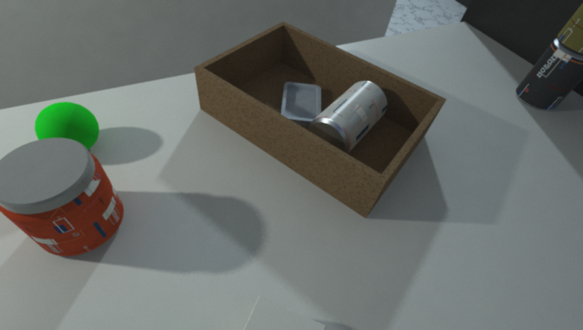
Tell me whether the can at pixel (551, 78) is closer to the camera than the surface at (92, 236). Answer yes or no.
No.

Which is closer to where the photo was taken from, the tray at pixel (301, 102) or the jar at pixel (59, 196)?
The jar.

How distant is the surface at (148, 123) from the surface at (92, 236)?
About 19.8 centimeters.

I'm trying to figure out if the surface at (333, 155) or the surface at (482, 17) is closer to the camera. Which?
The surface at (333, 155).

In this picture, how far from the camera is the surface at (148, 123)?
About 46.8 centimeters.

